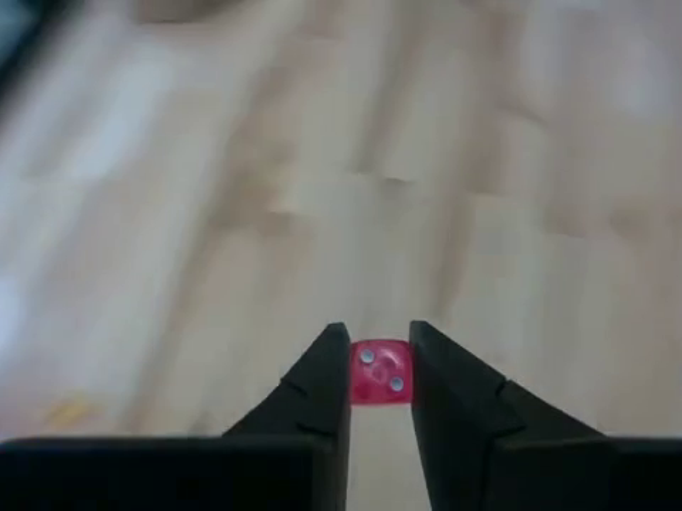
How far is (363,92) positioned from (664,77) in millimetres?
225

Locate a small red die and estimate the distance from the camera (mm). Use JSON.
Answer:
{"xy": [380, 372], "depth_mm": 100}

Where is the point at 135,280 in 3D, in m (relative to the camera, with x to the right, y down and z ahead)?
(-0.140, 0.017, 0.313)

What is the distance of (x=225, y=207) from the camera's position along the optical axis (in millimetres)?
330

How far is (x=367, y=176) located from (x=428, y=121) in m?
0.066

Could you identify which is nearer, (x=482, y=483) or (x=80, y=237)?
(x=482, y=483)

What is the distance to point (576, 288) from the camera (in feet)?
0.925

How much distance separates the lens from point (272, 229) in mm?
319

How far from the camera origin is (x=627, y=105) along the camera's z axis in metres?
0.335

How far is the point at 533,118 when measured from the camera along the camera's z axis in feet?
1.110

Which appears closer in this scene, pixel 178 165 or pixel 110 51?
pixel 178 165

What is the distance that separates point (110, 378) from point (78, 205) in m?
0.139

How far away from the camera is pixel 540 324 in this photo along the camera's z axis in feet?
0.902

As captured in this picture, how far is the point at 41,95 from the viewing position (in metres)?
0.395

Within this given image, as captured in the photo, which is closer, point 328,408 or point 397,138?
point 328,408

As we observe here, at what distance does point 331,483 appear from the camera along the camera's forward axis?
0.186 ft

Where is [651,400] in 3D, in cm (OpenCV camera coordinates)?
(17.1, 8.0, 25.1)

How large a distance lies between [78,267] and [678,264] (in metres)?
0.395
